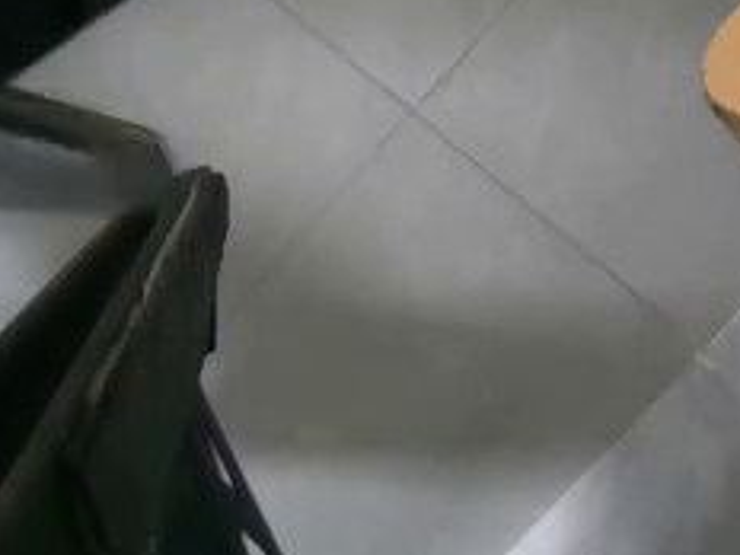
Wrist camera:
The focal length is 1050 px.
Say the depth of the spot at column 505, row 65. Tell me briefly.
Roughly 25.7 inches from the viewpoint.
Which has more distance from the camera: the spot at column 709, row 192 or the spot at column 629, row 524? Answer in a sentence.
I think the spot at column 629, row 524.
Range to the spot at column 397, row 164? Tell me briefly.
Depth: 27.0 inches.
Find the depth of the spot at column 295, row 307. Tell me briefly.
29.2 inches, roughly.
Kindly provide the distance between the spot at column 295, row 307 and the spot at column 505, row 65. Tell me briefly.
~8.8 inches
Would you say the spot at column 368, row 266 lies more than 70 inches from where the camera is?
No.
Along the viewing direction, how far away is the spot at column 495, row 110? Answer in a sentence.
It's roughly 26.5 inches from the lens.
Give me the direct distance from the spot at column 397, row 164 to the spot at column 629, row 524. Answer in a sentence.
I'd say 16.8 inches.
